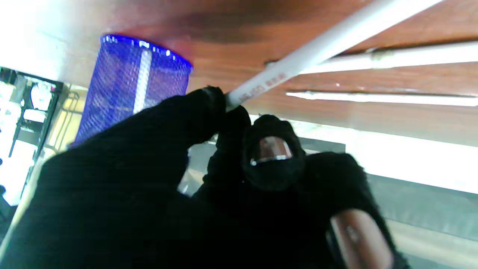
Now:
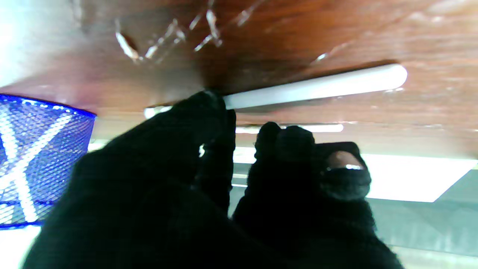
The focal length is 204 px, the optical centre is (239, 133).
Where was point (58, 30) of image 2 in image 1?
out of view
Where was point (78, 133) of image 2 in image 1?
[180, 85]
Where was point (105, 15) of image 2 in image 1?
out of view
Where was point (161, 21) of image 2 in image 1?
out of view
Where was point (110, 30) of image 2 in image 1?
out of view
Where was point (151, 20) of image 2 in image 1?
out of view
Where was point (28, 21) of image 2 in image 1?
out of view
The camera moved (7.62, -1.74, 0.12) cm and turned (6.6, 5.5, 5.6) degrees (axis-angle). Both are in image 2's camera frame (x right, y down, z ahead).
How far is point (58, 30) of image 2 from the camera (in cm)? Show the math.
In image 1: out of view, so can't triangulate
Depth by eye ≈ 6.7 cm
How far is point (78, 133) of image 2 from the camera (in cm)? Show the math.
In image 1: (180, 85)
Lens distortion: small
Corrected for the turn = (180, 85) rotated by (-6.6, -5.5, -5.6) degrees = (156, 115)
Parallax in x = 156 − 78 = 78 px
Pixels from centre = 156 − 239 = -83 px
Depth = (focal length × move right − pixels from centre × move ahead) ÷ parallax = (204 × 7.62 − (-83) × 0.12) ÷ 78 = (1554.48 − (-9.96)) ÷ 78 = 1564.44 ÷ 78 = 20.1 cm
